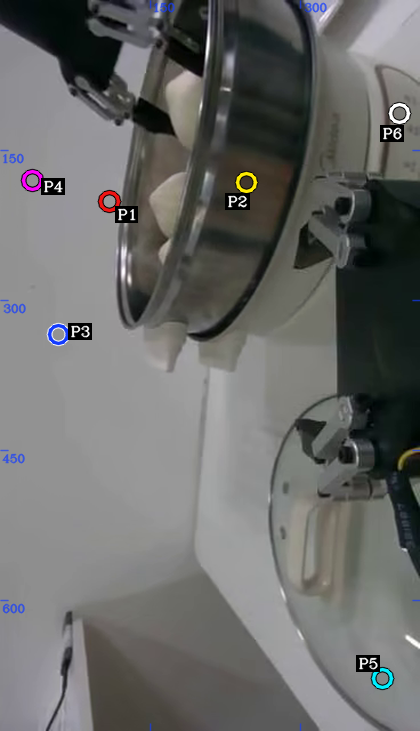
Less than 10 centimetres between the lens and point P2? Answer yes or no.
No
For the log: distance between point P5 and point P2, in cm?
41.3 centimetres
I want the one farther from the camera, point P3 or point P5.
Point P3
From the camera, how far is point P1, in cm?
64.1 centimetres
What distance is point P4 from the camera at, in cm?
59.3 centimetres
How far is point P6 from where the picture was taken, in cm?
27.2 centimetres
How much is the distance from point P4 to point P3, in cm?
24.8 centimetres
